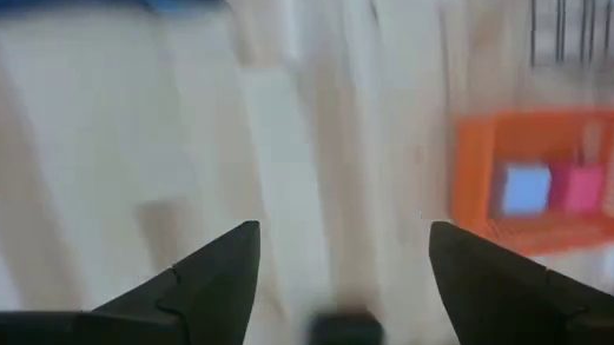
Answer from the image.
Measured in real life, the narrower of the pink block near (x=576, y=179) and the orange basket near (x=533, y=137) is the pink block.
In camera directions, the orange basket near (x=533, y=137) must be moved to the pink block near (x=576, y=179) by 30 mm right, 36 mm down and 11 mm back.
